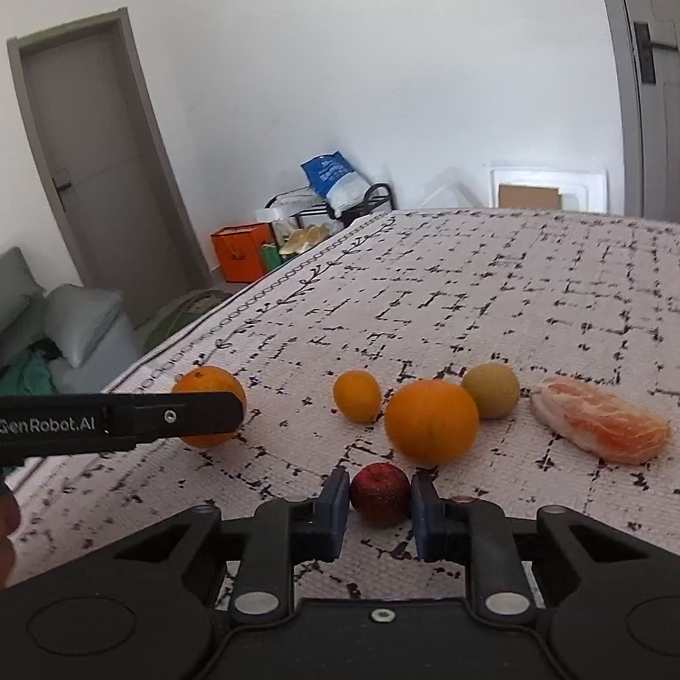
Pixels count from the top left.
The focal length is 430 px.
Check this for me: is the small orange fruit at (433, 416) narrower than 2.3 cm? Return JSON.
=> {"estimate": false}
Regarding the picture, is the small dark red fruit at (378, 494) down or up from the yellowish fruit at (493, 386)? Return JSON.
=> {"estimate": "down"}
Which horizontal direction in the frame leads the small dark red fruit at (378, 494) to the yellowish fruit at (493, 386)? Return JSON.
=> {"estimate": "right"}
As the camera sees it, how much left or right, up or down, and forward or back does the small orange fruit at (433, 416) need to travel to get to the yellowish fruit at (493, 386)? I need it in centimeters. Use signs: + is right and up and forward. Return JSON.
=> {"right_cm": 2.9, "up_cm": 1.1, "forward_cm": 2.1}
